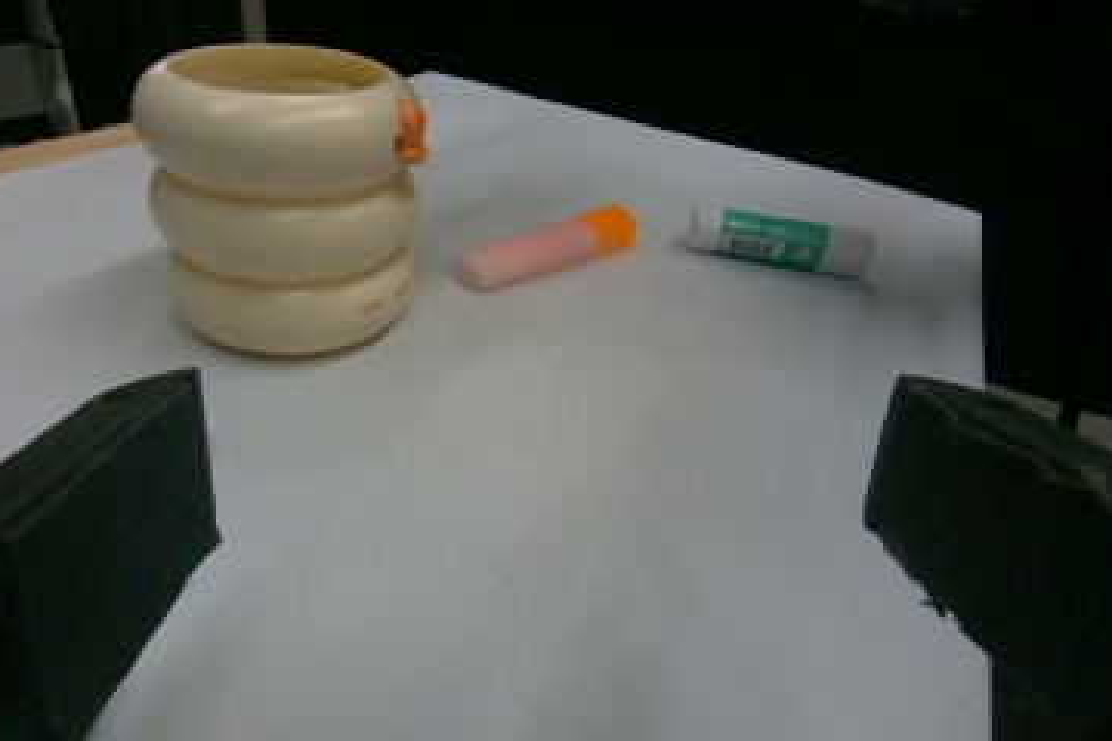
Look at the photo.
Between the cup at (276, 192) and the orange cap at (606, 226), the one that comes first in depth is the cup.
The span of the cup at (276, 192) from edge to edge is 0.095 meters.
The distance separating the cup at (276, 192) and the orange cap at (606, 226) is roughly 0.202 meters.
